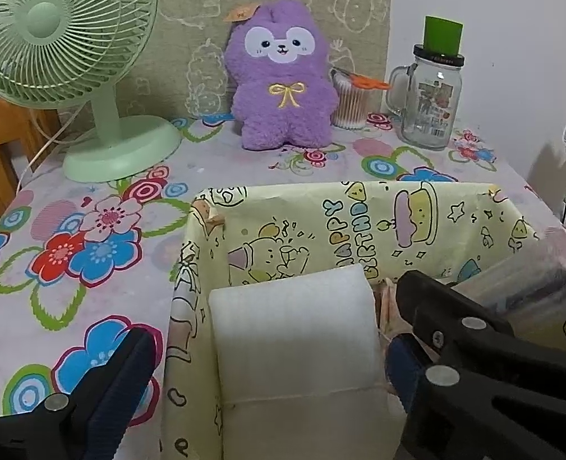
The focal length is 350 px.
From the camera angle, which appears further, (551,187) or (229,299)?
(551,187)

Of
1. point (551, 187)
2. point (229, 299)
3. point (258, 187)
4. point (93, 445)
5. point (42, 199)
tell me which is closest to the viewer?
point (93, 445)

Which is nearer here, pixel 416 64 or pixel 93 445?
pixel 93 445

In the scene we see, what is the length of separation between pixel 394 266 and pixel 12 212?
42.4 cm

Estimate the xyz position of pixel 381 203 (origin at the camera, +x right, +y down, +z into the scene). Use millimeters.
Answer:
(57, -15, 195)

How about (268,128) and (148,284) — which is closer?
(148,284)

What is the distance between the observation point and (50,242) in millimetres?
294

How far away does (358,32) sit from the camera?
0.47m

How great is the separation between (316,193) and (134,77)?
0.44 meters

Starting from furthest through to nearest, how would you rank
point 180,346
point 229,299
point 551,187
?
point 551,187, point 229,299, point 180,346

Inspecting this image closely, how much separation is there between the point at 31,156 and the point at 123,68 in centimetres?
31.8

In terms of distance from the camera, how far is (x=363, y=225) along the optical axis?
0.20 metres

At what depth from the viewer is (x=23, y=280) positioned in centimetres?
25.2

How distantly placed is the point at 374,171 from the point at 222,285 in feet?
0.88

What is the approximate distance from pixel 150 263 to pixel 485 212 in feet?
0.86

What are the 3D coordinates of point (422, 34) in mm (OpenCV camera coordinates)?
(234, -326, 477)

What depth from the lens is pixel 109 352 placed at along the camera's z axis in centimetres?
20.9

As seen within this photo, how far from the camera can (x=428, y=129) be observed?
43.3cm

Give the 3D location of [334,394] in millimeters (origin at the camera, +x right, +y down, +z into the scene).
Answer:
(20, 62, 120)

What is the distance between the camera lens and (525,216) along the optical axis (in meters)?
0.34

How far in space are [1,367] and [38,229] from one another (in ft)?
0.57

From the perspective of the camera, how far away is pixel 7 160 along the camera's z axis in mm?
494

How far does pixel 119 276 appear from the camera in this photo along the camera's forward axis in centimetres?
26.4
